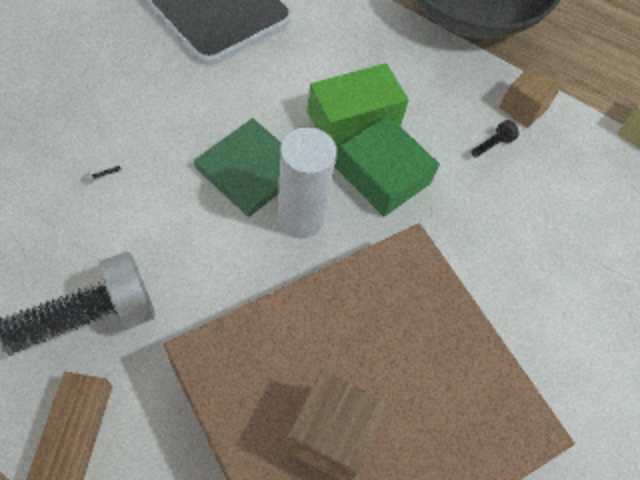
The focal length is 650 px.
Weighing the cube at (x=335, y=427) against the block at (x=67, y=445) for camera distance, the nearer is the cube.
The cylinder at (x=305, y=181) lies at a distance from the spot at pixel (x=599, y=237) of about 19.4 centimeters.
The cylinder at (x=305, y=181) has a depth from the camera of 32.5 centimeters.
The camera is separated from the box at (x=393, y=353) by 30.9 centimeters.
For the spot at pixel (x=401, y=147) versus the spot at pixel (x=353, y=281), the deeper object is the spot at pixel (x=401, y=147).
